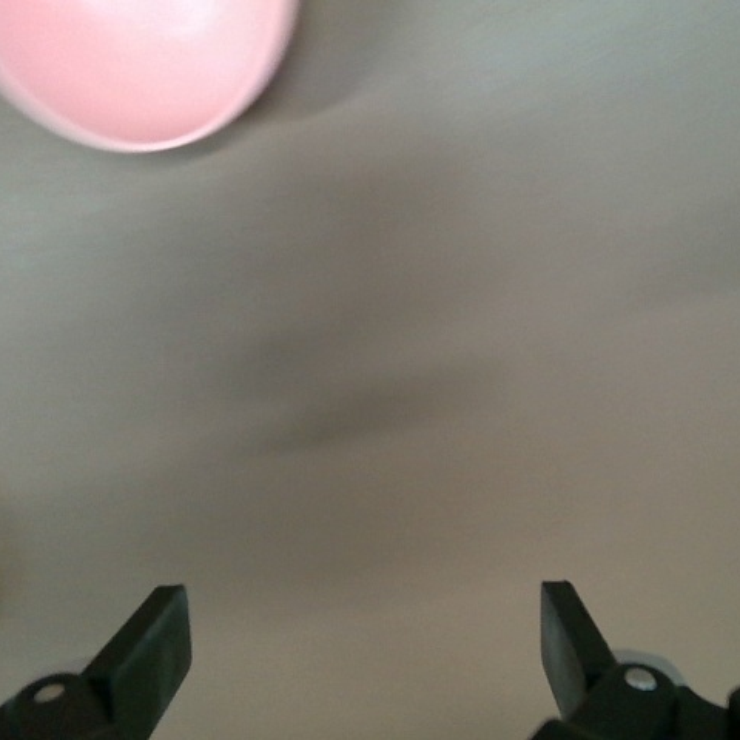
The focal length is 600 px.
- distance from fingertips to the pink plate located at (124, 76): 251mm
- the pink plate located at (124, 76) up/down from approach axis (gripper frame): up: 181mm
